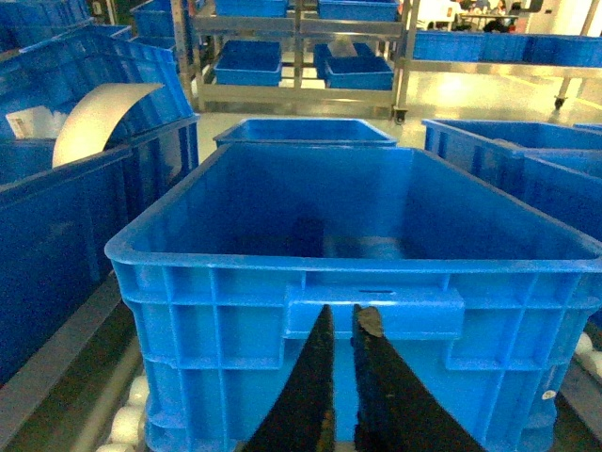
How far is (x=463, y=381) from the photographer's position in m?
0.259

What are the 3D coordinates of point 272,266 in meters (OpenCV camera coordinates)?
(-0.020, 0.016, 0.206)

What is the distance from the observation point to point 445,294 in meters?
0.217

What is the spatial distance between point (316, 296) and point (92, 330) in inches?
10.92

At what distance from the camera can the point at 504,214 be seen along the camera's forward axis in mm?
348

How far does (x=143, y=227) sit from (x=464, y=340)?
0.728 feet

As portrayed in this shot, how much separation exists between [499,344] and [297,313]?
0.137 meters

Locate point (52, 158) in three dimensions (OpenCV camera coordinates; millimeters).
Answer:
(-377, -114, 555)

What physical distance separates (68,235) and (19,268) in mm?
84

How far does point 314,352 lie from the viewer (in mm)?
80

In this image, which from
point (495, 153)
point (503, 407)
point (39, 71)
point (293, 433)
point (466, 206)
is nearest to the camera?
point (293, 433)

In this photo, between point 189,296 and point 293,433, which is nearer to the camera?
point 293,433

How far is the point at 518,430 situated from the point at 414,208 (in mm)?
373

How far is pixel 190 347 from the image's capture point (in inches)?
9.36

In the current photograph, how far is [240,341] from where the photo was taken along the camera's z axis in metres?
0.237

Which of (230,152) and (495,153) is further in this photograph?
(495,153)

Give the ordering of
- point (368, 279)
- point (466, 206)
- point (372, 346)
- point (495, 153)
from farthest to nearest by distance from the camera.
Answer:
point (495, 153)
point (466, 206)
point (368, 279)
point (372, 346)

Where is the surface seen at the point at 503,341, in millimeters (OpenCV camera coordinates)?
(125, 68, 243)

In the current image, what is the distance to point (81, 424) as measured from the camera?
12.48 inches

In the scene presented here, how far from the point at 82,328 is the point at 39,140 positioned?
345mm

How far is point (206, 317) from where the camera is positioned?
229mm

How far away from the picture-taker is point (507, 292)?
8.93 inches
